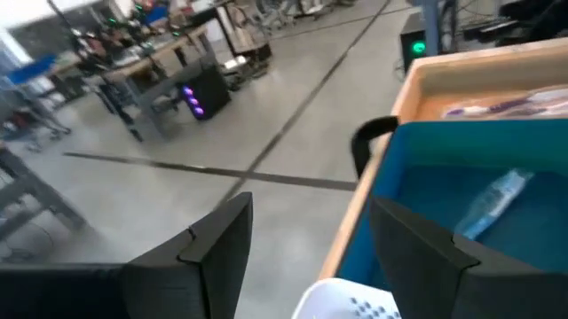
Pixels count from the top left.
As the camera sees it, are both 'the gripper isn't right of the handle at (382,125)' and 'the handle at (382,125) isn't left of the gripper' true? Yes.
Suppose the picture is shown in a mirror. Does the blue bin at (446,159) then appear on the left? Yes.
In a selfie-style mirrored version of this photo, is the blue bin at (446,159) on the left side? Yes.
